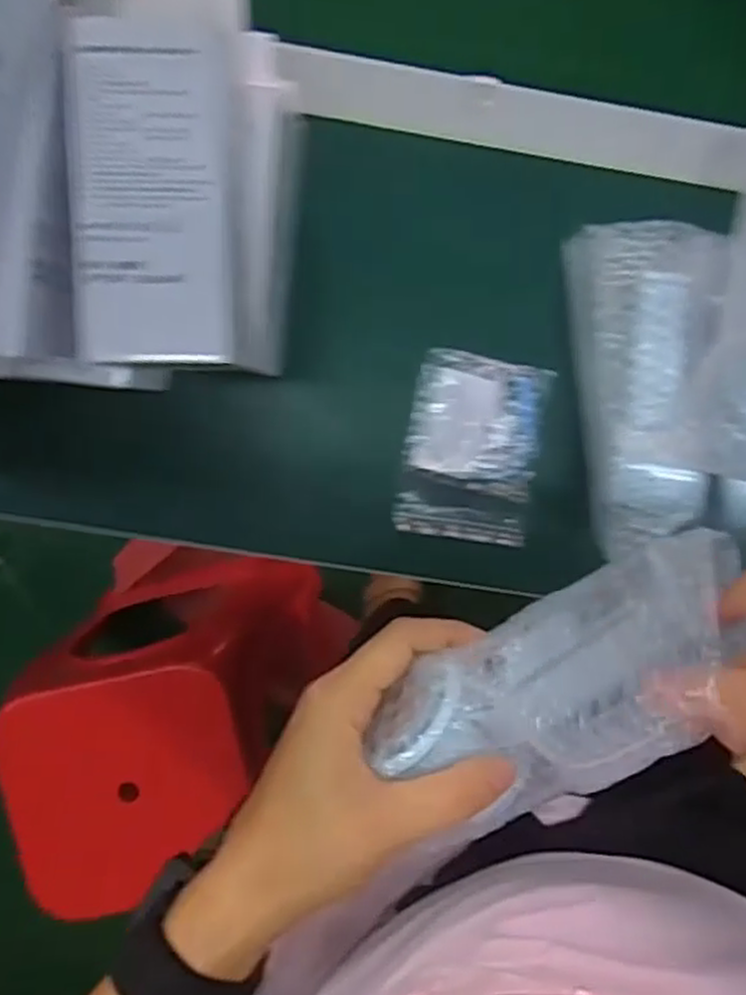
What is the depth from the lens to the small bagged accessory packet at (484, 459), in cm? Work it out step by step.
Edges: (488, 356), (454, 539)
Physical size parallel to the image plane ≈ 12.9 cm
Apparent size = sqrt((488 - 454)^2 + (539 - 356)^2) = 186 px
Focal length ≈ 770 px
Distance = focal length * physical size / apparent size = 770 * 12.9 / 186 = 53.4 cm
